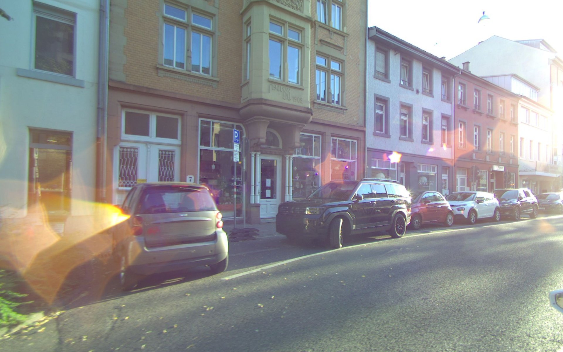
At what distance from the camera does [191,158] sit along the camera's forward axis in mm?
10412

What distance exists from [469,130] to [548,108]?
1950cm

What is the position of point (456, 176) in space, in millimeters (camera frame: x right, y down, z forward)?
(13067, -147, 21825)

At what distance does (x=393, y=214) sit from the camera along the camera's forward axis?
8874mm

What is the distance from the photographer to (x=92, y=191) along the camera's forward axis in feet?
28.8

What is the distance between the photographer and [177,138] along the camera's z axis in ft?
34.0

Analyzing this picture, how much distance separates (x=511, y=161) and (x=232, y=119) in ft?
91.5

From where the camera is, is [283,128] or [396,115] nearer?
[283,128]

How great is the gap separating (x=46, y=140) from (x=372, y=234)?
10.3 meters

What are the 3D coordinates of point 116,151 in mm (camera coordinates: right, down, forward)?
(-5440, -837, 9412)

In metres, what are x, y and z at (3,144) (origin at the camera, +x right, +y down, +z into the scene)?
(-7.45, -0.86, 7.67)

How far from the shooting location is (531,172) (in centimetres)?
2856

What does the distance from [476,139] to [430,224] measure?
1553cm

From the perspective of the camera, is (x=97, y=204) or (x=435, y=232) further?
(x=435, y=232)

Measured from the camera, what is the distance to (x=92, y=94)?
8.77 meters

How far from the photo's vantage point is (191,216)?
4580 millimetres

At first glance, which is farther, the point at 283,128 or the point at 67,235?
the point at 283,128

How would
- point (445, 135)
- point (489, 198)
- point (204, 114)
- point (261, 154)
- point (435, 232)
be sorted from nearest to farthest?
1. point (435, 232)
2. point (204, 114)
3. point (261, 154)
4. point (489, 198)
5. point (445, 135)

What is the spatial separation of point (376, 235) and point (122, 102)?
9.01 m

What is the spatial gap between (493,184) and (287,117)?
77.7 feet

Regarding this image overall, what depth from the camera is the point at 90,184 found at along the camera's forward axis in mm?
8718

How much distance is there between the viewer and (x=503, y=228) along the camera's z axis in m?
10.8

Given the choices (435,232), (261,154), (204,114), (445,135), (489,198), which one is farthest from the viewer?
(445,135)
